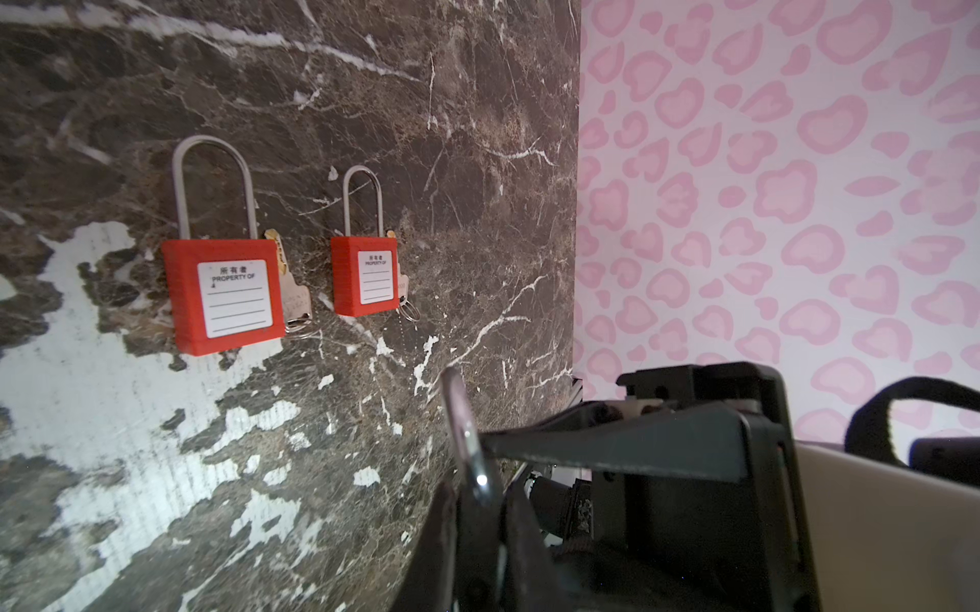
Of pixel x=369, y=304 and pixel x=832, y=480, pixel x=369, y=304 is lower.
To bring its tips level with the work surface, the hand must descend fifteen centimetres.
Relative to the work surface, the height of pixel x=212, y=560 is zero centimetres.
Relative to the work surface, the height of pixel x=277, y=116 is zero centimetres.
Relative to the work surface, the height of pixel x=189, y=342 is two centimetres.
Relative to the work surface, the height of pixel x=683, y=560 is twenty centimetres.
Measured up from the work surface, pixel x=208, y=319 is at two centimetres.
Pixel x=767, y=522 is twenty-two centimetres above the work surface.
